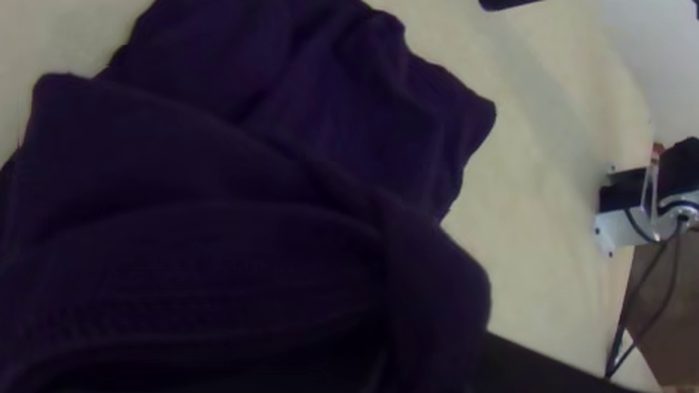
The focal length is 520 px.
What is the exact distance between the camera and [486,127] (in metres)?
0.384

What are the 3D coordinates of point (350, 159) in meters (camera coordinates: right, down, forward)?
(0.000, -0.020, 0.271)

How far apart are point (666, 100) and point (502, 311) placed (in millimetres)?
729

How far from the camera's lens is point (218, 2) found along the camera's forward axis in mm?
247

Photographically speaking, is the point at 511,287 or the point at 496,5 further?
the point at 511,287

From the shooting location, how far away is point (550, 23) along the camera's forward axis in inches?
20.58

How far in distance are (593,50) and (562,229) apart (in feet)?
0.909

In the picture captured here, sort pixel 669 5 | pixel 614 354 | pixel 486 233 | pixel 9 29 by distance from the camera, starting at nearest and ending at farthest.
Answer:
pixel 9 29 < pixel 486 233 < pixel 614 354 < pixel 669 5

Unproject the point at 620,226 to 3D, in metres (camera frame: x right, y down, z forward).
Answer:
(0.287, 0.033, 0.494)

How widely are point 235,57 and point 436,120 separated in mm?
128

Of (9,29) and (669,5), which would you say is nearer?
(9,29)

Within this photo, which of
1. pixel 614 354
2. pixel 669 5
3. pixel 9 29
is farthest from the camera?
pixel 669 5

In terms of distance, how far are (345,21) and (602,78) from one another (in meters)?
0.442

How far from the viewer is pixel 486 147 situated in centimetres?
40.7

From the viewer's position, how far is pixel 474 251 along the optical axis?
0.376 metres

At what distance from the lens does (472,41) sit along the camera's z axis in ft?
1.389

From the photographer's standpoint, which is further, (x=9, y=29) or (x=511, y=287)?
(x=511, y=287)

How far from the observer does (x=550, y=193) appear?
1.496 ft

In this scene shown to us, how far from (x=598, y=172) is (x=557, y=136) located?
0.301 feet

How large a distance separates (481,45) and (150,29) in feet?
0.968

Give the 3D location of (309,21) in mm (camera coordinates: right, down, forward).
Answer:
(-24, -99, 281)

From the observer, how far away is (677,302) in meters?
0.935

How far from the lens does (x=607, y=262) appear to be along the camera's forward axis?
511mm
